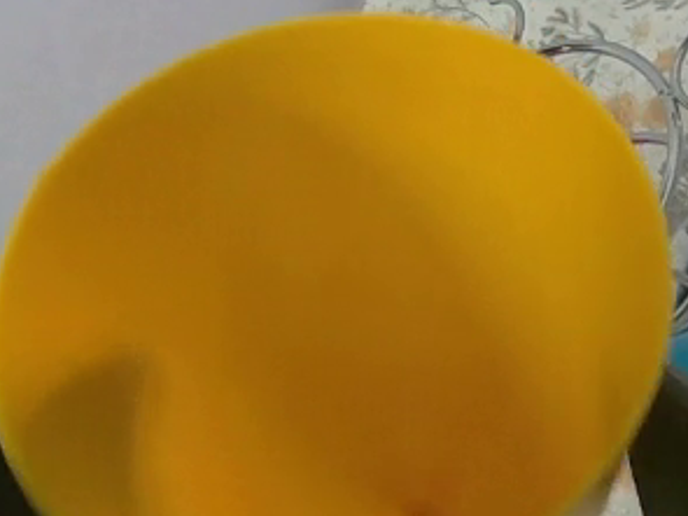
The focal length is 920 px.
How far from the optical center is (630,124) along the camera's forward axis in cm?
66.4

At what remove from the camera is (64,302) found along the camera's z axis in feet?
0.424

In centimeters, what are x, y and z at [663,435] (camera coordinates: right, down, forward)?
(4.5, 2.5, 12.8)

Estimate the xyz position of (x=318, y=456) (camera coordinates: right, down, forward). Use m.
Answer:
(-0.005, 0.038, 0.177)

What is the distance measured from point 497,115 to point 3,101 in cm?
81.8

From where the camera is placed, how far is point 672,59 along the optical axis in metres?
0.646

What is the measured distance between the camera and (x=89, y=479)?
0.413 feet

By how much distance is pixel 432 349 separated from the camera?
17.4 cm

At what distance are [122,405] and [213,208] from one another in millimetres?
33

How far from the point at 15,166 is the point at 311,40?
819 millimetres

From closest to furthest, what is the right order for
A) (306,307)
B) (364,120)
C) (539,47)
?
(364,120), (306,307), (539,47)

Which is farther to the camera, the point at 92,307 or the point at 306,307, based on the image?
the point at 306,307

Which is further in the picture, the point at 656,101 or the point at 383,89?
the point at 656,101

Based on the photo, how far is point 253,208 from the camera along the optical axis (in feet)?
0.492

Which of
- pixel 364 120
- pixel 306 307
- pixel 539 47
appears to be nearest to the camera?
pixel 364 120

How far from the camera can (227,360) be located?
16.1 cm

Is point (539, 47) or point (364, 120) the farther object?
point (539, 47)

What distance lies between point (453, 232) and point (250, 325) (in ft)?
0.129

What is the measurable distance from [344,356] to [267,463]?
2.4 cm

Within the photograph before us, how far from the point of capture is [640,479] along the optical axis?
13.9 centimetres

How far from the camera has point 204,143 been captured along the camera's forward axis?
13.8 cm

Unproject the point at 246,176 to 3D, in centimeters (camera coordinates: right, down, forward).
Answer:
(-1.5, -1.3, 14.5)

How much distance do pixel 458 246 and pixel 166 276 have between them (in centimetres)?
4.9
